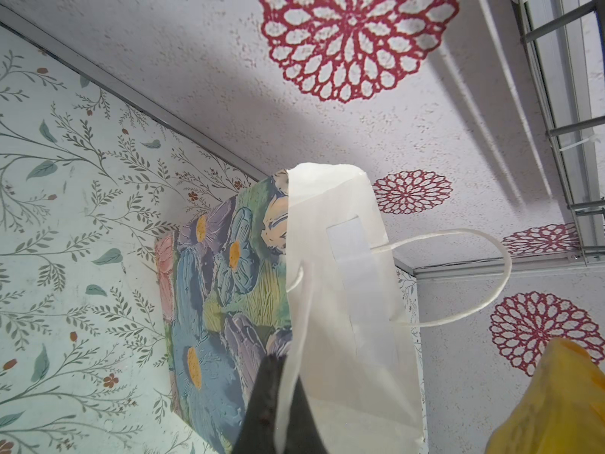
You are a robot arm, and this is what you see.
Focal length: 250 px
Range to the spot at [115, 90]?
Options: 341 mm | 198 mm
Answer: 341 mm
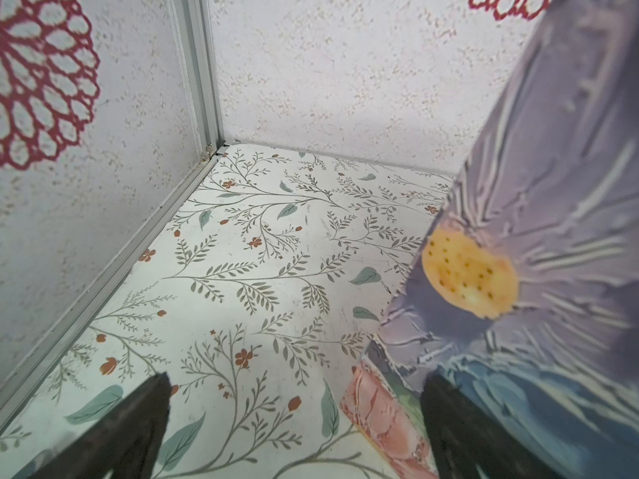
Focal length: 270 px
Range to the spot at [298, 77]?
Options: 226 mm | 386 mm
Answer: 386 mm
